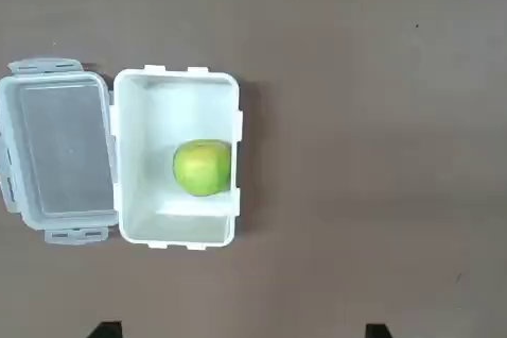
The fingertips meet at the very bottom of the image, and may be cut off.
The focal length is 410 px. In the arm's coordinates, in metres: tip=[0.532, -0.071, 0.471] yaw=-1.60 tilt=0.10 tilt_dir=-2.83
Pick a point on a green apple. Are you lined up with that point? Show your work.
Green apple: pixel (202, 168)
Spot straight below the gripper: (257, 161)
Gap right in the image ≈ -0.067 m
Gap up in the image ≈ 0.007 m
Image right, in the arm's axes = (cos(yaw), sin(yaw)) = (cos(-1.60), sin(-1.60)) = (-0.029, -1.000)
Image up, in the arm's axes = (-sin(yaw), cos(yaw)) = (1.000, -0.029)
Move = gap right × image right + gap up × image up = -0.067 × (-0.029, -1.000) + 0.007 × (1.000, -0.029) = (0.009, 0.067) m
Goal = tip + move = (0.532, -0.071) + (0.009, 0.067) = (0.541, -0.004) m
Length of the move = √(0.009² + 0.067²) = 0.068 m
Lined up (within 0.02 m)? 0.068 ≥ 0.02, so no
